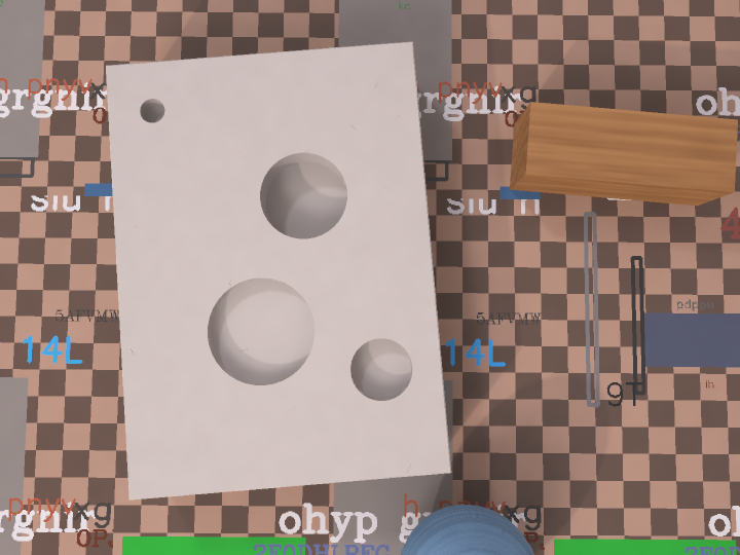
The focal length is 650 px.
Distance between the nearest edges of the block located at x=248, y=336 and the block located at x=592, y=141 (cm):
4.3 centimeters
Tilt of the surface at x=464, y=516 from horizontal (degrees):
74°
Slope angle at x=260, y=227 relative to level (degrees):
0°
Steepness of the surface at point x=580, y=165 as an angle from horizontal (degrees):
0°
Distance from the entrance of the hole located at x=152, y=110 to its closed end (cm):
0.7 centimeters
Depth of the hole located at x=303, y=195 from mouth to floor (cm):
1.5 centimeters
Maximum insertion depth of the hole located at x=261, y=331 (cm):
0.6 centimeters
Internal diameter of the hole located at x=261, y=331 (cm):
4.3 centimeters
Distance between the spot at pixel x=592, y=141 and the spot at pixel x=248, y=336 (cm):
16.4 centimeters
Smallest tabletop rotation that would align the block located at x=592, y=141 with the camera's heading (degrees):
88°
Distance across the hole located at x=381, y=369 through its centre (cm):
2.5 centimeters
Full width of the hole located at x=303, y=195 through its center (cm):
3.5 centimeters
